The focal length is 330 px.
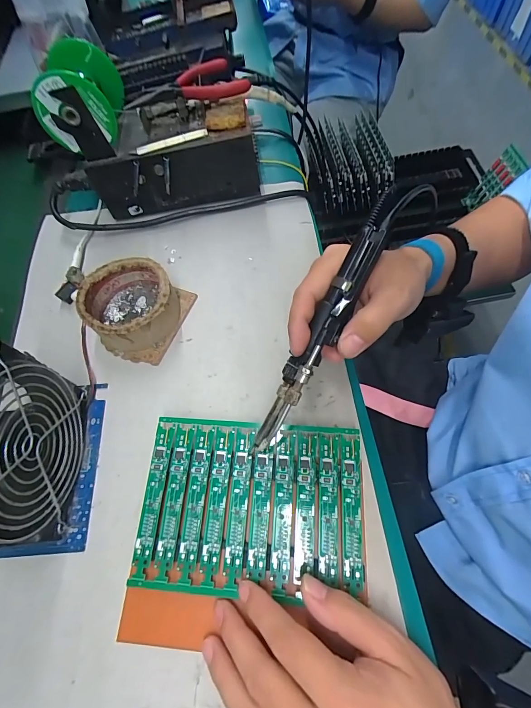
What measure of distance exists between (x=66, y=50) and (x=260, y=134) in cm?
21.8

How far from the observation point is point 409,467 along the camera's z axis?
0.46 metres

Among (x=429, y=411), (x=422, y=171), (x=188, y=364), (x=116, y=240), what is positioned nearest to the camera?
(x=188, y=364)

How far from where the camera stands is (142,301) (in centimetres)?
34.6

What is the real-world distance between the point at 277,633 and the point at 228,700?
5.1 cm

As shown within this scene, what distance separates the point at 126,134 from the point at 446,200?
657 mm

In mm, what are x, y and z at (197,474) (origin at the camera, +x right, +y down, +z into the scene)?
(-54, 95, 263)

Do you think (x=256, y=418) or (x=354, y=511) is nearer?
(x=354, y=511)

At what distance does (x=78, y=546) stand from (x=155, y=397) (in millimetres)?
127

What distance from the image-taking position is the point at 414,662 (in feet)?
0.62

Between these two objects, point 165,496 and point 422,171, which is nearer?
point 165,496

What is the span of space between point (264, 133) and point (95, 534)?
485 millimetres

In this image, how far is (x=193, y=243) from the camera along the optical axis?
14.87 inches

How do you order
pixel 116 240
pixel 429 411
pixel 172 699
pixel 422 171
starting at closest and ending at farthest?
pixel 172 699, pixel 116 240, pixel 429 411, pixel 422 171

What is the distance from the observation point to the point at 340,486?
0.25m

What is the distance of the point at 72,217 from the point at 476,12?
268.1 cm

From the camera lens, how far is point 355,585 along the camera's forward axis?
0.23m

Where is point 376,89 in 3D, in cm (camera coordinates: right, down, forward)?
(28.0, -66.3, 83.4)

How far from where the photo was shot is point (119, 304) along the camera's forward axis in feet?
1.14

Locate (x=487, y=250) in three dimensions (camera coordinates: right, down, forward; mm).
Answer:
(232, -108, 347)

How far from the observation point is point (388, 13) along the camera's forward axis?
2.168 ft

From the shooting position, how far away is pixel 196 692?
0.22m
